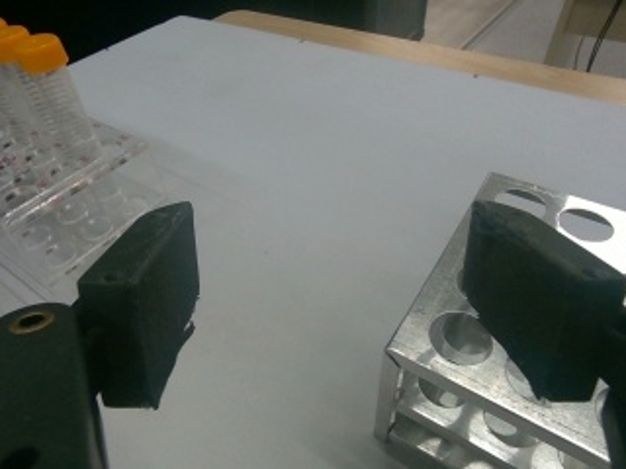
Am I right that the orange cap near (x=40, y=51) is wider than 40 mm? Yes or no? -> No.
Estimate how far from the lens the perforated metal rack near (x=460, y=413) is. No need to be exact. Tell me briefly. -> 150 mm or so.
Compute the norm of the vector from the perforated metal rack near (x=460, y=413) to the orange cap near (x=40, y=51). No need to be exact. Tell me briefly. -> Roughly 234 mm in a straight line.
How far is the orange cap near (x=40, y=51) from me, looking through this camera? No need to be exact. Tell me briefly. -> About 194 mm from the camera.
